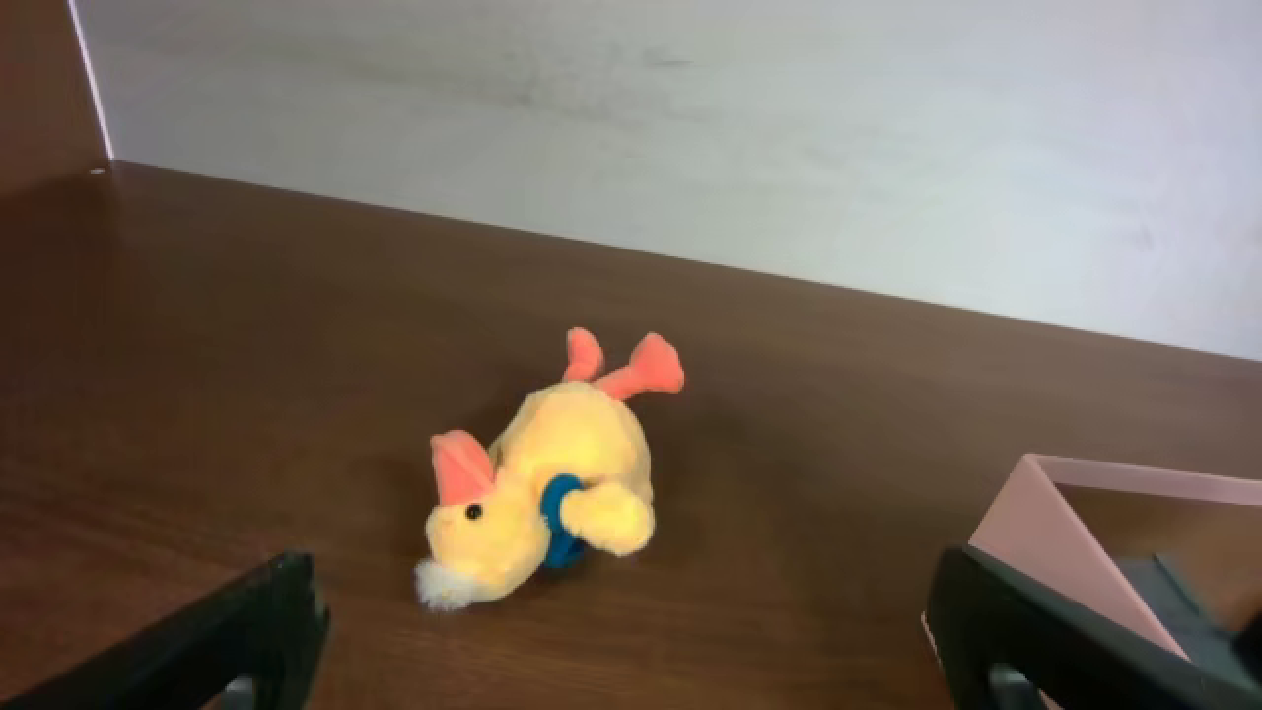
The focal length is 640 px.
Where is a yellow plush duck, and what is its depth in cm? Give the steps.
Position in the image: (549, 494)
Endpoints: (432, 457), (649, 484)
Size in the image = √((649 - 432)² + (484 - 457)²) = 219 px
Actual size ≈ 9.6 cm
Depth = focal length × actual size / size in the image = 640 × 9.6 / 219 = 28.1 cm
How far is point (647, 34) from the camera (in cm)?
53.3
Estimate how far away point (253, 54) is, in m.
0.58
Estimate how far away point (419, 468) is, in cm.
33.3
